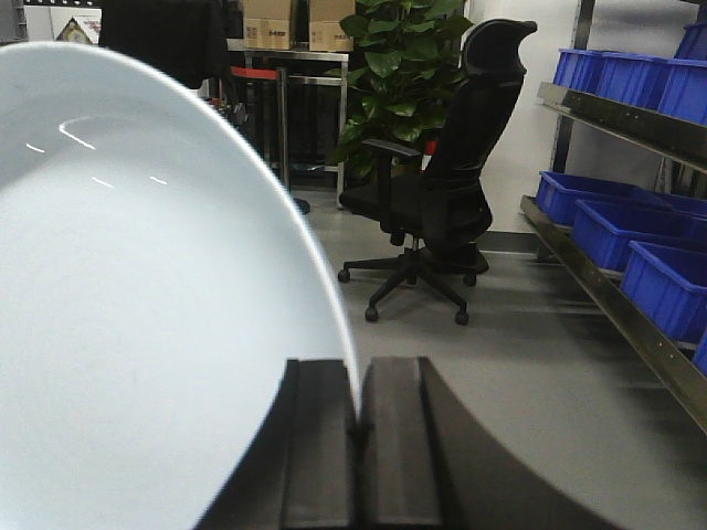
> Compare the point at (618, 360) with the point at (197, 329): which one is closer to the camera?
the point at (197, 329)
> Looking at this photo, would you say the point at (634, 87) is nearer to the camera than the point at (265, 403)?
no
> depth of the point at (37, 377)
17 centimetres
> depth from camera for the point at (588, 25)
237 centimetres
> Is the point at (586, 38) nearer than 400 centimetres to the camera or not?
yes
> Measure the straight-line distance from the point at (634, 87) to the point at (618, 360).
96 centimetres
